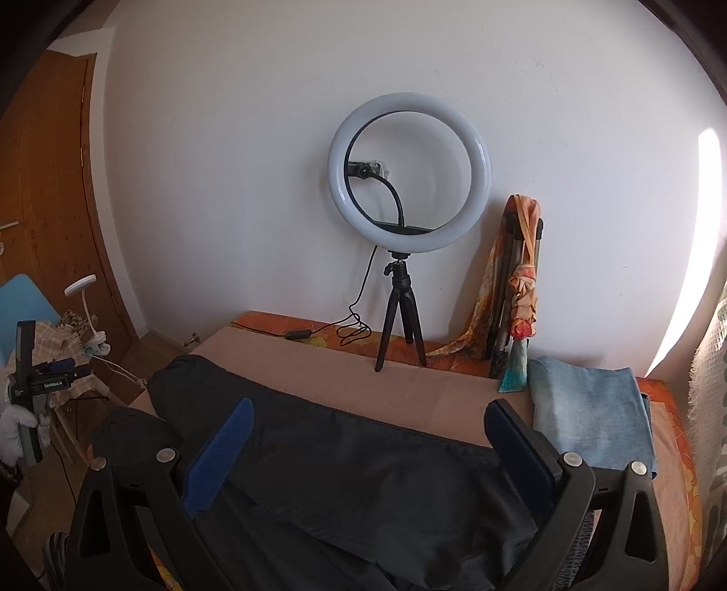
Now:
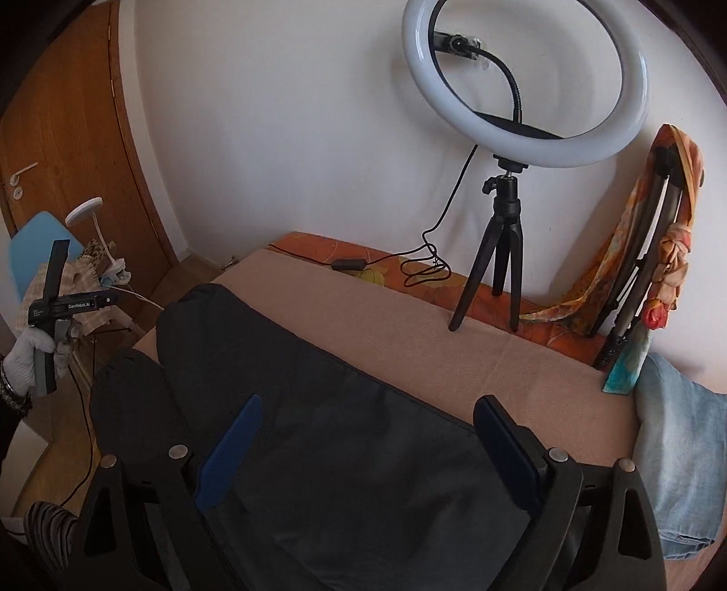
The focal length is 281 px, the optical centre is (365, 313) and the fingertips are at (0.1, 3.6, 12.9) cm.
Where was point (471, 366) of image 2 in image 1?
[394, 391]
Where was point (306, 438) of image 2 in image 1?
[286, 449]
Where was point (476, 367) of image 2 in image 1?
[398, 391]
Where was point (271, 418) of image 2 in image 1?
[258, 441]
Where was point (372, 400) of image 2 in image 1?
[327, 421]
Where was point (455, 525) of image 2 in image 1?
[397, 485]
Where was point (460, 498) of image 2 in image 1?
[397, 469]
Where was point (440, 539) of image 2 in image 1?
[389, 495]
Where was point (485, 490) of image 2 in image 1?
[413, 462]
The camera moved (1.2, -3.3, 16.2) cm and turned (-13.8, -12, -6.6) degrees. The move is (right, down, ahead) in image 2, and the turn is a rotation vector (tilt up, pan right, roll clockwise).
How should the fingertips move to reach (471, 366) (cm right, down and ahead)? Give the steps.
Match in image 1: (394, 391)
Lens distortion: small
Corrected for the turn = (394, 391) rotated by (13.8, 12, 6.6) degrees = (448, 329)
Shift in y = 329 - 366 = -37 px
Pixels from centre = 329 - 313 = 16 px
Depth = (focal length * move down - pixels from centre * move ahead) / shift = (281 * (-3.3) - 16 * 16.2) / (-37) = (-927.3 - 259.2) / (-37) = -1186.5 / (-37) = 32.1 cm
Right of the camera ~ 13.0 cm
Down from the camera ~ 6.5 cm
Offset = (right, down, depth) - fingertips = (13.0, 6.5, 32.1) - (0.1, 3.6, 12.9) = (12.9, 2.9, 19.2) cm
Between the fingers? no
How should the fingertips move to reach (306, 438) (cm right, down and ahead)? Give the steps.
Match in image 1: (286, 449)
Lens distortion: too large to triangulate
Depth ~ 26.5 cm
Right of the camera ~ -6.1 cm
Down from the camera ~ 13.0 cm
Offset = (right, down, depth) - fingertips = (-6.1, 13.0, 26.5) - (0.1, 3.6, 12.9) = (-6.2, 9.4, 13.6) cm
Between the fingers? no
